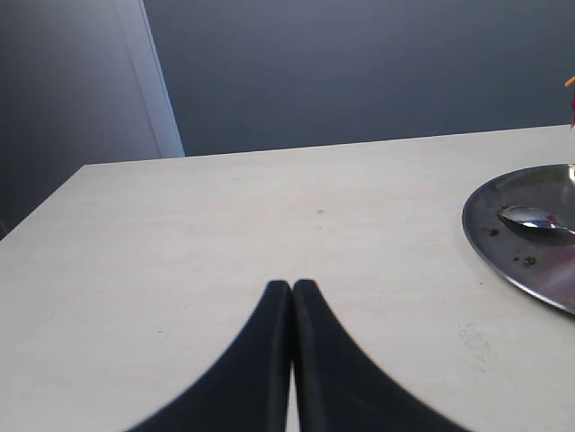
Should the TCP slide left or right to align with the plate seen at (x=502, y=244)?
right
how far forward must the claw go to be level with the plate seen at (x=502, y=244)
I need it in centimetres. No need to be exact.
29 centimetres
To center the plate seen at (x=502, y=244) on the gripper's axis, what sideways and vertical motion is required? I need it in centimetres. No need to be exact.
21 centimetres to the right, 12 centimetres down
